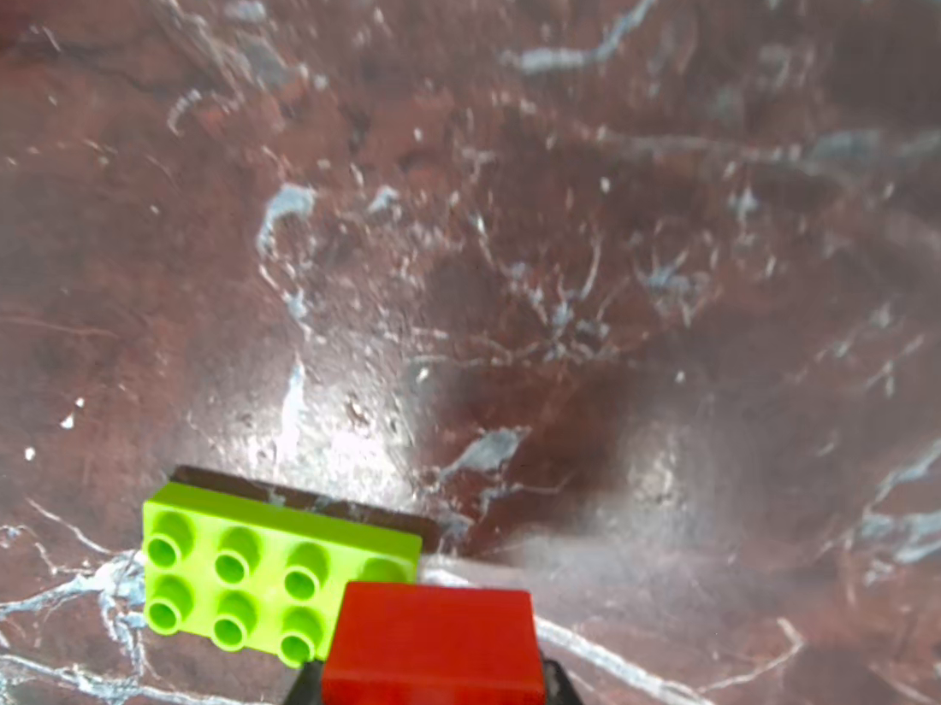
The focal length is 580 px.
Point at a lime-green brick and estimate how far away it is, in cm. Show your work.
Location: (249, 569)
Endpoints: (255, 648), (286, 508)
Size in pixels = sqrt((286 - 255)**2 + (648 - 508)**2) = 143 px
Actual size ~ 3.3 cm
Distance from the camera = focal length * actual size / size in pixels = 580 * 3.3 / 143 = 13.4 cm
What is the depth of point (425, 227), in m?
0.12
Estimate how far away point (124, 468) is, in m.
0.14
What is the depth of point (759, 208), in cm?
10.4
